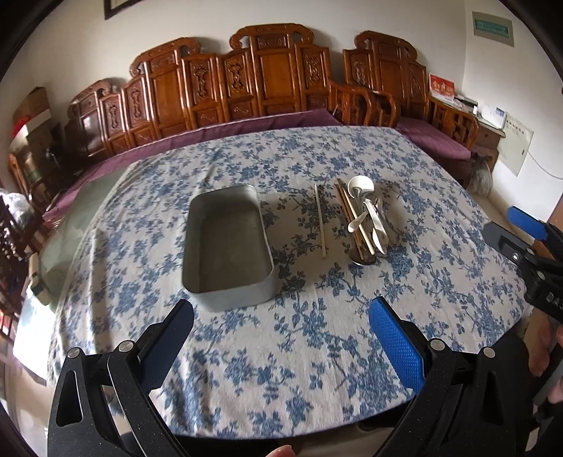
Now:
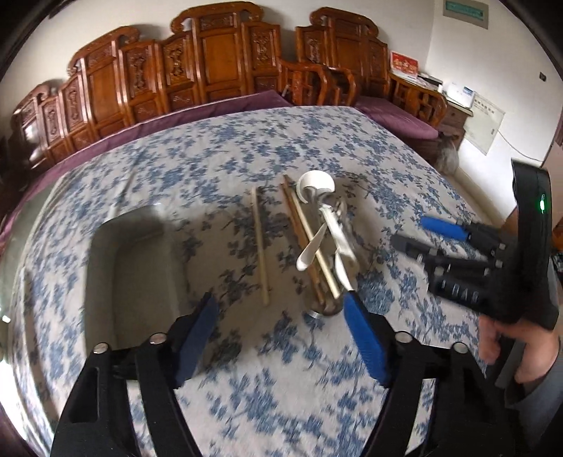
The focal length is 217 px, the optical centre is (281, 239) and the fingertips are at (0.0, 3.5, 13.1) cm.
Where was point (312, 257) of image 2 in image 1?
[356, 227]
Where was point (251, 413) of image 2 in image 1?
[306, 330]
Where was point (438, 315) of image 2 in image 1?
[447, 283]
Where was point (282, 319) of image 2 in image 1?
[334, 267]
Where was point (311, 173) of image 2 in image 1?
[358, 177]
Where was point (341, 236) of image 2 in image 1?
[377, 219]
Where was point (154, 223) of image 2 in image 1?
[245, 199]
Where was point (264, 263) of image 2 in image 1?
[323, 232]
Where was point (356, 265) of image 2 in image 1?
[386, 239]
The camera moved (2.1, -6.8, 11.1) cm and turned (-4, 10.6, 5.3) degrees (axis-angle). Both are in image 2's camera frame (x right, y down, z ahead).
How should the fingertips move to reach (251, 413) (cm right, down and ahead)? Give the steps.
In image 1: (306, 330)
Lens distortion: too large to triangulate
Depth ≈ 15.3 cm
Right of the camera ≈ -2.8 cm
Down from the camera ≈ 16.3 cm
From the fingertips = (right, down, depth) - fingertips = (-2.8, 16.3, 15.3) - (0.0, 3.5, 13.1) = (-2.8, 12.8, 2.2) cm
Between the fingers? no
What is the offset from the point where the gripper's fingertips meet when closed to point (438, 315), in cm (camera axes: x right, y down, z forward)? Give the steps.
In image 1: (447, 283)
Lens distortion: too large to triangulate
Depth ≈ 21.0 cm
Right of the camera ≈ 20.1 cm
Down from the camera ≈ 9.7 cm
From the fingertips = (right, down, depth) - fingertips = (20.1, 9.7, 21.0) - (0.0, 3.5, 13.1) = (20.1, 6.2, 7.9) cm
Between the fingers? no
